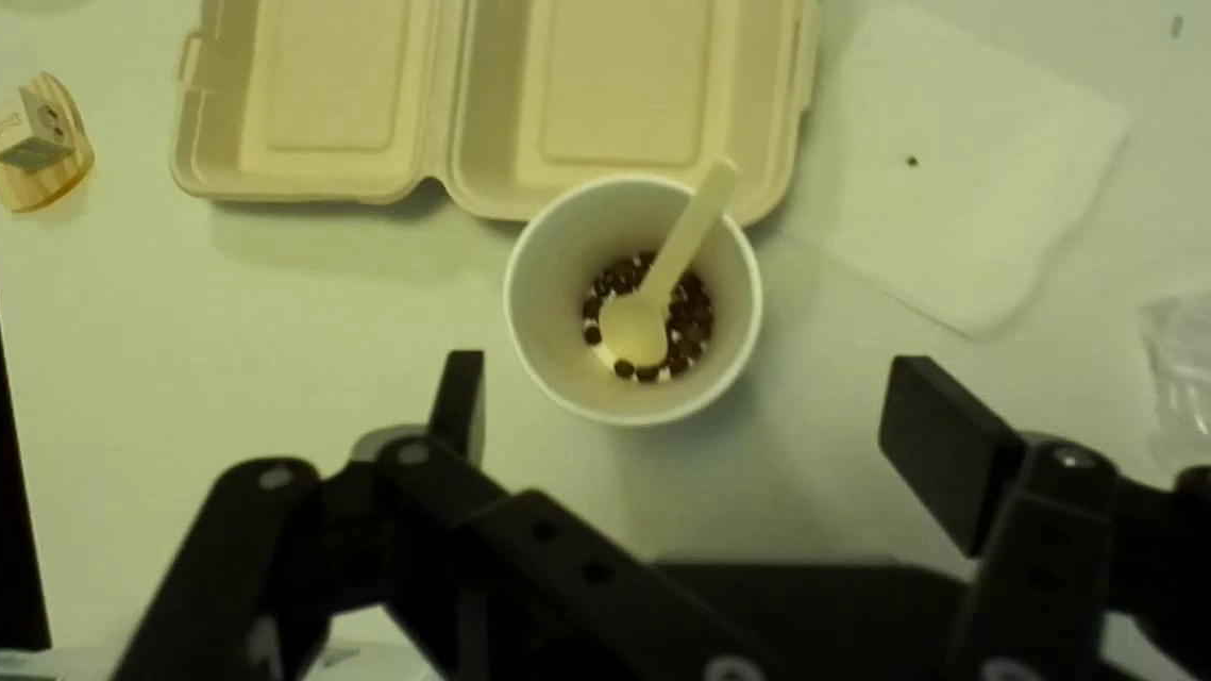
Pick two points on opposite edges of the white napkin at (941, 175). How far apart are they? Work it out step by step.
True size ≈ 12.0 cm
Endpoints: (887, 290), (1001, 51)
Apparent size = √((1001 - 887)² + (290 - 51)²) = 265 px
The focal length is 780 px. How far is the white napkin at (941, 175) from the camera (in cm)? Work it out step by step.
Depth = focal length × true size / apparent size = 780 × 12.0 / 265 = 35.3 cm
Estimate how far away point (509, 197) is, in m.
0.37
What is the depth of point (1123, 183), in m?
0.34
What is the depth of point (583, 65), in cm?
39.3
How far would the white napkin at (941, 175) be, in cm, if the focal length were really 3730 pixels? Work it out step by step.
Depth = focal length × true size / apparent size = 3730 × 12.0 / 265 = 168.9 cm
